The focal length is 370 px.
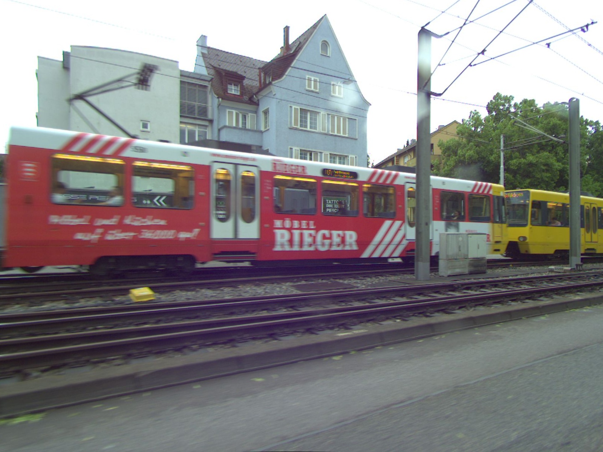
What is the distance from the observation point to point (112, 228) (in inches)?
343

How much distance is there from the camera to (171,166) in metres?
11.6

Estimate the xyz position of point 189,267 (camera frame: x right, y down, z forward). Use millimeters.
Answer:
(-3102, 1108, 10168)

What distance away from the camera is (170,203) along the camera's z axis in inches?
373

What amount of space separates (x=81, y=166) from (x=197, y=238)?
313cm

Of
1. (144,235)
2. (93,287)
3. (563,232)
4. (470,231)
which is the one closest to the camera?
(93,287)

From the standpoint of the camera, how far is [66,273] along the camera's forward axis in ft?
32.6

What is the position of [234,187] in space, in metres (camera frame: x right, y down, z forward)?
(-1.87, -1.03, 10.32)

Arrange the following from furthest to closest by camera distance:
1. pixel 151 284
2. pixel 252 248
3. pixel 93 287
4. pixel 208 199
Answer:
pixel 208 199 → pixel 252 248 → pixel 151 284 → pixel 93 287

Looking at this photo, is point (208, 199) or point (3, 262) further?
point (208, 199)

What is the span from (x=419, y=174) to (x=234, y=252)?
237 inches

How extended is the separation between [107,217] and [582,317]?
32.4ft

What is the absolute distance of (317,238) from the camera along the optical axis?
11.7 meters

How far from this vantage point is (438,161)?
51.8m

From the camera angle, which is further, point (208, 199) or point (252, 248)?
point (208, 199)

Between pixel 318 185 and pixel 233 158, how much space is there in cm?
506

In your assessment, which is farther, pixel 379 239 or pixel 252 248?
pixel 379 239

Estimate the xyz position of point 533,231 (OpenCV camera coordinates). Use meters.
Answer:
(11.18, 0.25, 18.24)

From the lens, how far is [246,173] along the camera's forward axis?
12.8 m

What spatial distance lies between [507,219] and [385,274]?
8.59 metres

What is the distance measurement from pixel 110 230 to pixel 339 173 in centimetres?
705

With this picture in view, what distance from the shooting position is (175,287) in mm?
8462

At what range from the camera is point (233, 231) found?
33.6ft
